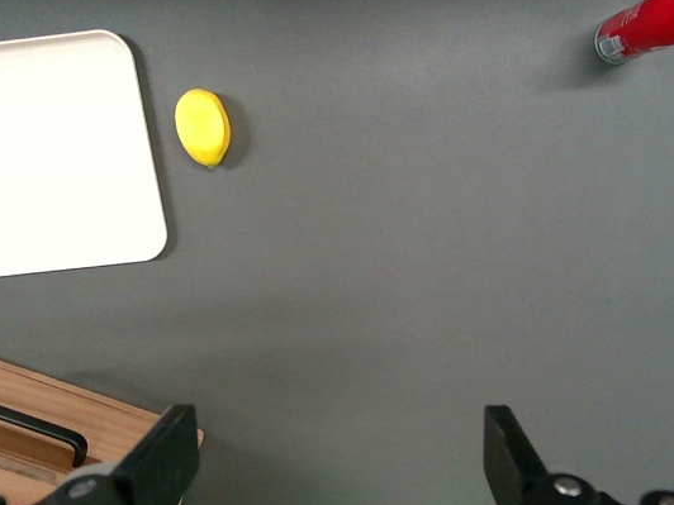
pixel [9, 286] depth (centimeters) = 64.1
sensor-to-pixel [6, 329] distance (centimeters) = 65.5
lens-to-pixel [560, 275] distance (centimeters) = 59.7
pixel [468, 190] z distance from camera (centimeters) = 58.2
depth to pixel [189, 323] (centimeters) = 63.9
